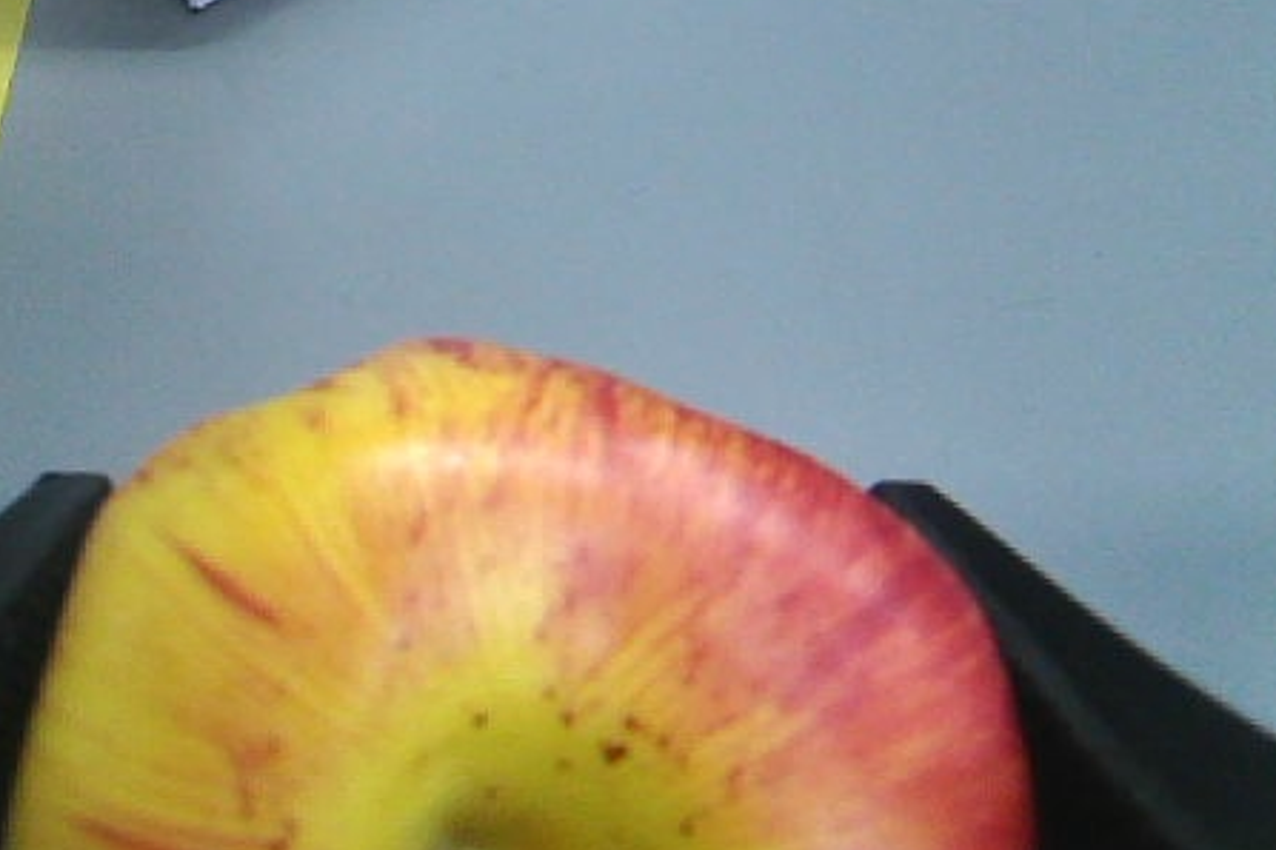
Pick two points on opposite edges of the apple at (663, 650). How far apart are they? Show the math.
Actual size ≈ 6.1 cm
Edges: (55, 650), (994, 650)
Size in the image = 994 - 55 = 939 px
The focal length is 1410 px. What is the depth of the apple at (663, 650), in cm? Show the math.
Distance from the camera = focal length · actual size / size in the image = 1410 · 6.1 / 939 = 9.2 cm
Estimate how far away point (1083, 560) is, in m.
1.175
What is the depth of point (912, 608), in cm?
9.1
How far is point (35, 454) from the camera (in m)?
1.258
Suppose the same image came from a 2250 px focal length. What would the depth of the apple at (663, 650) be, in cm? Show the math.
Distance from the camera = focal length · actual size / size in the image = 2250 · 6.1 / 939 = 14.6 cm
